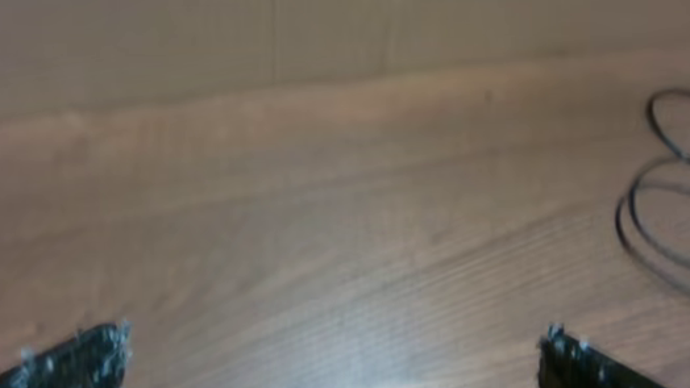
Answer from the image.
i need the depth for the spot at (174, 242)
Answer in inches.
15.7 inches
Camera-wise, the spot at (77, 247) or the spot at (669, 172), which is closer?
The spot at (77, 247)
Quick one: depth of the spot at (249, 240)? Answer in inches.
16.1 inches
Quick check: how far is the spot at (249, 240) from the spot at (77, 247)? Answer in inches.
6.1 inches
